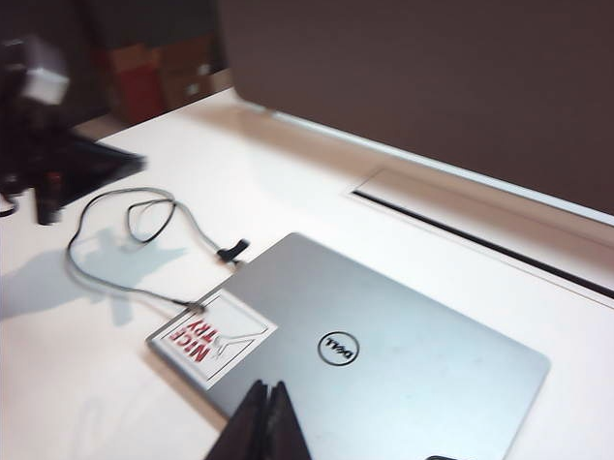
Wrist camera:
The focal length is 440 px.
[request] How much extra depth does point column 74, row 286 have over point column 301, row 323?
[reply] About 3.6 inches.
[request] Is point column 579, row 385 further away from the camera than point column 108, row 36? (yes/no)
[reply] No
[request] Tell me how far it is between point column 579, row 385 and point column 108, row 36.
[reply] ~115.6 inches
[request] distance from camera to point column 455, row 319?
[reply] It's about 17.7 inches away.
